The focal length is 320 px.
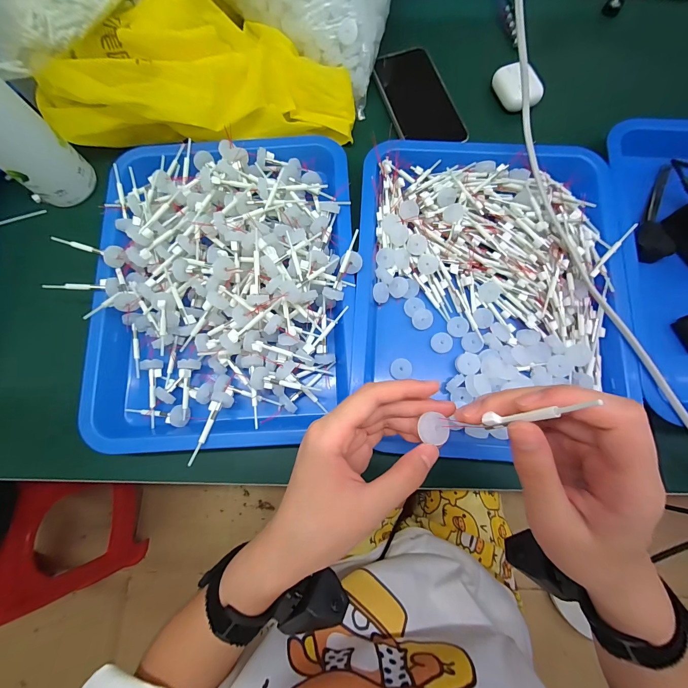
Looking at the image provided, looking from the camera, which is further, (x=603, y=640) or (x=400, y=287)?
(x=400, y=287)

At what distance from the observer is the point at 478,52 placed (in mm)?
400

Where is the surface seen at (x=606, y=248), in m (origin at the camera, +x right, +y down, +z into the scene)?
(0.258, -0.094, 0.312)

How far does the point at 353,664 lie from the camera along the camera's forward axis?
282mm

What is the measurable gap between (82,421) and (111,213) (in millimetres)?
219

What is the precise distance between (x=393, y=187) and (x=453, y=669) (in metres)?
0.458

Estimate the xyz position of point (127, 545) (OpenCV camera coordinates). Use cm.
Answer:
(-61.3, 56.9, 89.6)

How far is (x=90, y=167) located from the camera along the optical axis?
377 mm

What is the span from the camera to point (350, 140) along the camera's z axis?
0.378 meters

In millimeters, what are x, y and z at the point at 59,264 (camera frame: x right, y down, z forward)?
(-391, -109, 436)

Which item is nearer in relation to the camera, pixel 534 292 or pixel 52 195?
pixel 534 292

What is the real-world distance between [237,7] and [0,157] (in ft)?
0.985

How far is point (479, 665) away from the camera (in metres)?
0.285

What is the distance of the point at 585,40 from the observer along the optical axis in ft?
1.482

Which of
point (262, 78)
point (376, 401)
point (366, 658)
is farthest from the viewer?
point (262, 78)

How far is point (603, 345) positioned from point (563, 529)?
0.736ft

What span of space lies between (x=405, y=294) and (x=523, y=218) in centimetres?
14.3

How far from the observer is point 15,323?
0.405 meters

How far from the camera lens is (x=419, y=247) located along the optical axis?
33.9 cm

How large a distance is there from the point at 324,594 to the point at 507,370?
244 mm

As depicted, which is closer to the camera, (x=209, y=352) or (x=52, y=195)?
(x=209, y=352)

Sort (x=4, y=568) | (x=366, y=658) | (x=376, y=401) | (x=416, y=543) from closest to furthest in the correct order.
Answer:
(x=376, y=401)
(x=366, y=658)
(x=416, y=543)
(x=4, y=568)

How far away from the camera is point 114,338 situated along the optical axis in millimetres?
328
